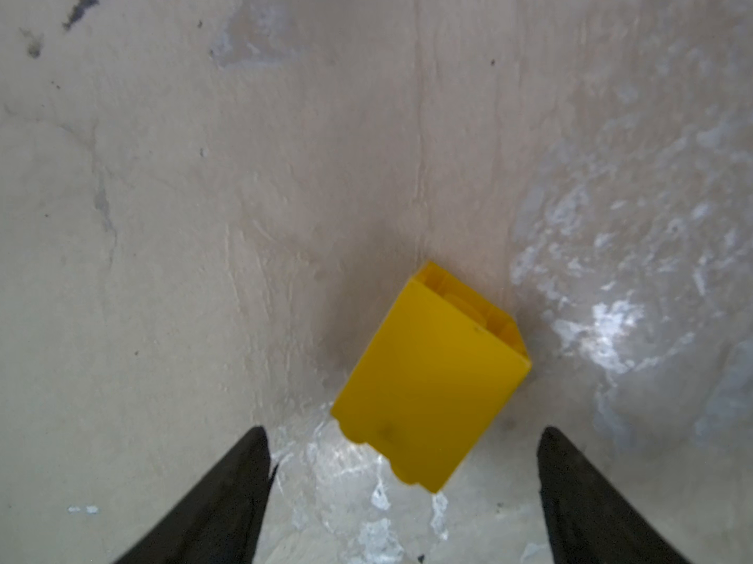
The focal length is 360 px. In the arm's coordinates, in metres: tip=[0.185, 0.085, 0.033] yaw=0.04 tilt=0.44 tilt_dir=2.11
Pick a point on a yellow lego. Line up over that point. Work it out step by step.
Yellow lego: at (443, 367)
Going straight down, the gripper lands at: (400, 457)
Error right in the image ≈ 0.012 m
Error up in the image ≈ 0.028 m
Image right, in the arm's axes = (cos(yaw), sin(yaw)) = (cos(0.04), sin(0.04)) = (0.999, 0.040)
Image up, in the arm's axes = (-sin(yaw), cos(yaw)) = (-0.040, 0.999)
Move = error right × image right + error up × image up = 0.012 × (0.999, 0.040) + 0.028 × (-0.040, 0.999) = (0.011, 0.028) m
Goal = tip + move = (0.185, 0.085) + (0.011, 0.028) = (0.196, 0.113) m
Length of the move = √(0.011² + 0.028²) = 0.030 m
Already lined up (within 0.02 m)? 0.030 ≥ 0.02, so no
